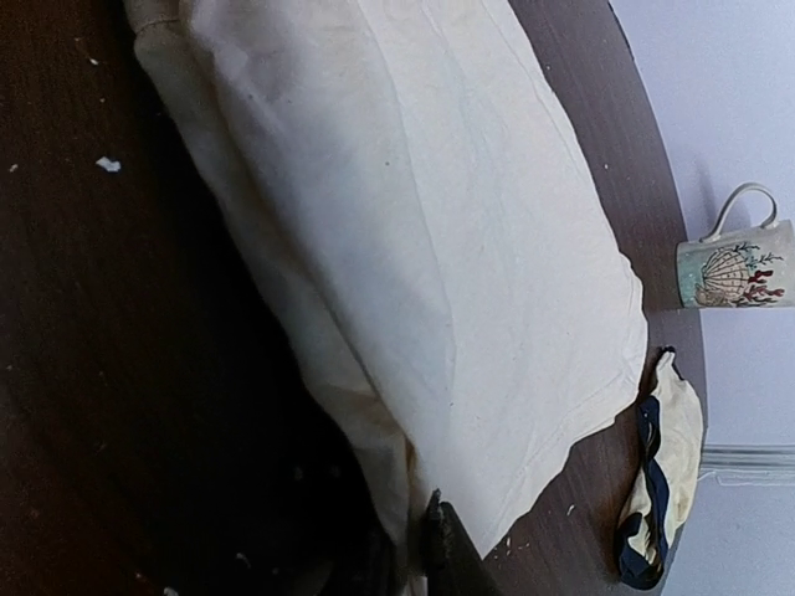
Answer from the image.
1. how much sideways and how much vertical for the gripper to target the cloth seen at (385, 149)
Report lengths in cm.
Translate 0.6 centimetres to the left and 8.0 centimetres up.
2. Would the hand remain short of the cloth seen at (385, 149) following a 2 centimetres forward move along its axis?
Yep
